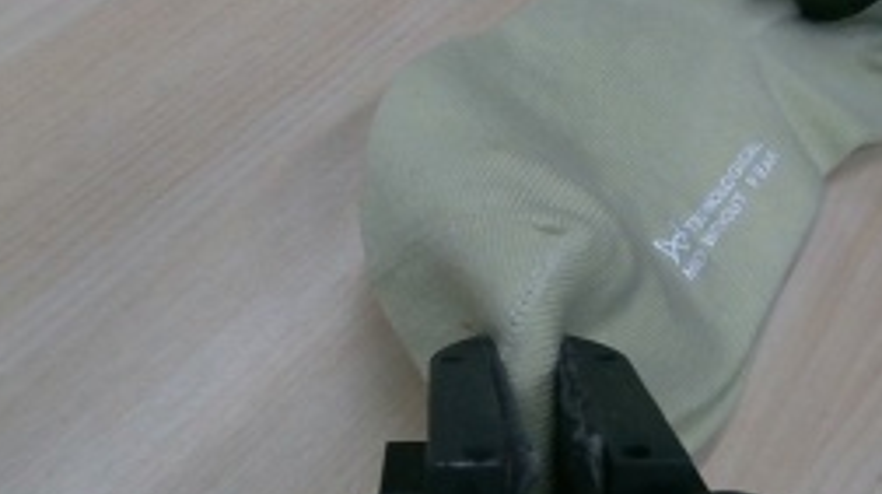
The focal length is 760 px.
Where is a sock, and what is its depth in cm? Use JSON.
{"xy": [631, 152], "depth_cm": 15.6}
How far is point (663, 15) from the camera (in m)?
0.179
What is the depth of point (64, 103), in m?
0.152
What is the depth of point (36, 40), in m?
0.156
